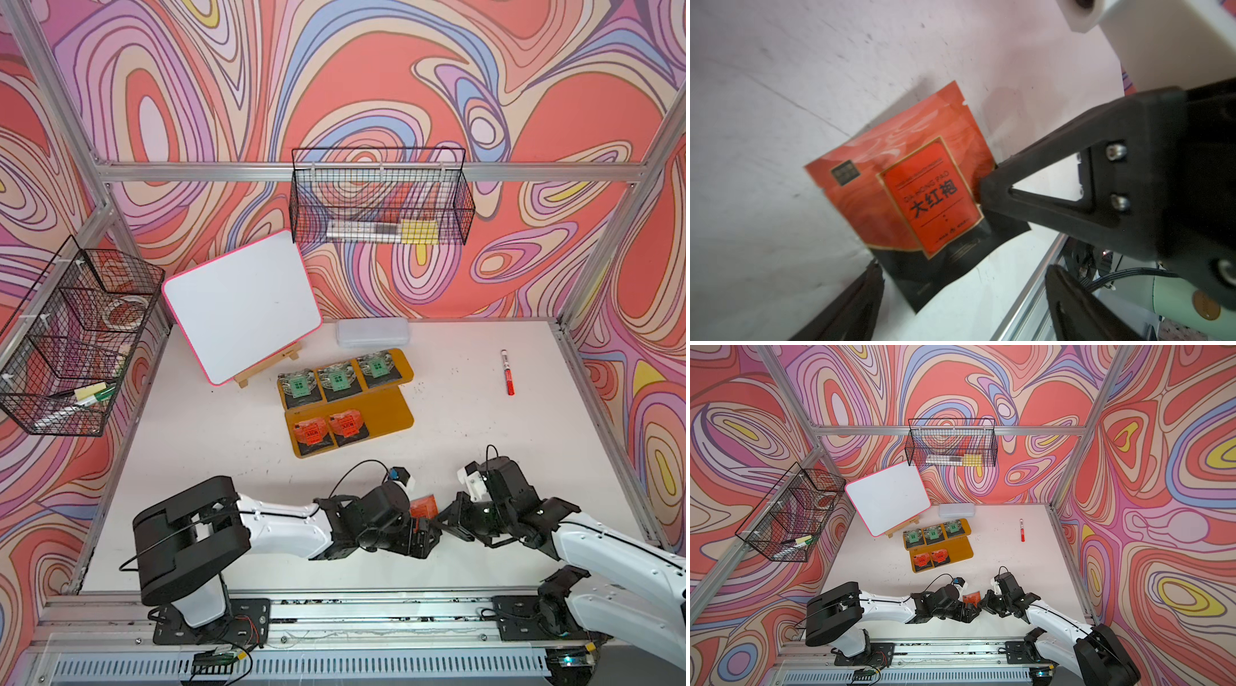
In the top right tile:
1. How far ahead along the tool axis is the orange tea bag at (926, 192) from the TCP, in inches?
0.9 in more.
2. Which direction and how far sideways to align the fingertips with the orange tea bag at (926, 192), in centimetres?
Maybe 2.0 cm left.
